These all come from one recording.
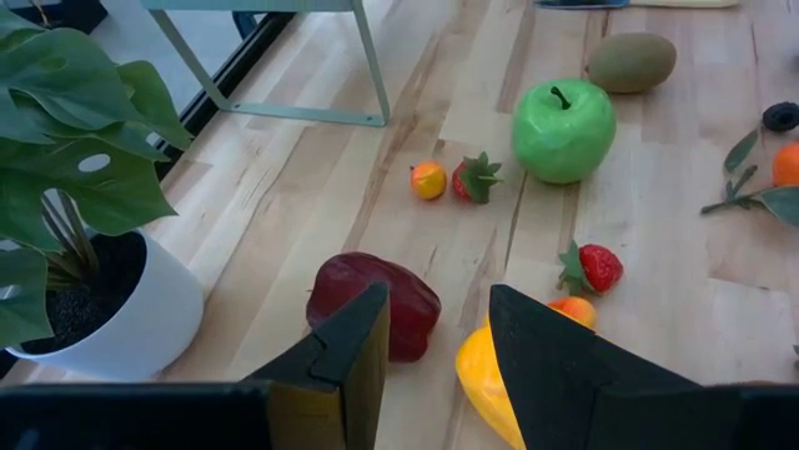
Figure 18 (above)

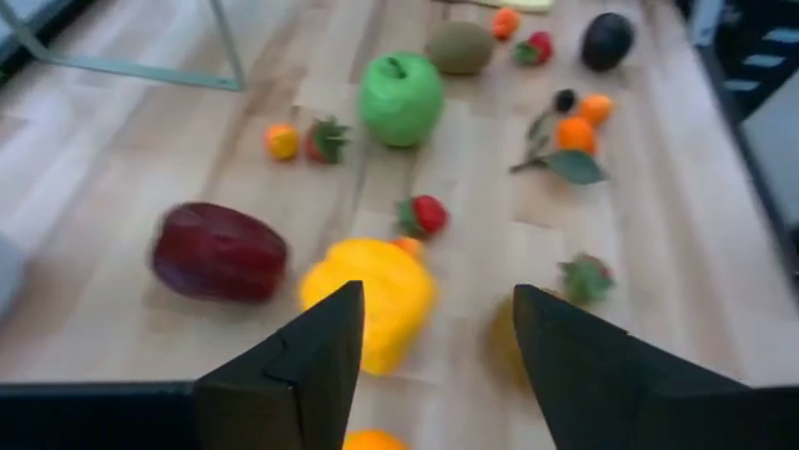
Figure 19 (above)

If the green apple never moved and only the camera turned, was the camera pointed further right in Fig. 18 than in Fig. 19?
no
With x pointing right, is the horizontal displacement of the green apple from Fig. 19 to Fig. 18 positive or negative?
positive
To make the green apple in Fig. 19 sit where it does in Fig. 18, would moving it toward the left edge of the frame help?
no
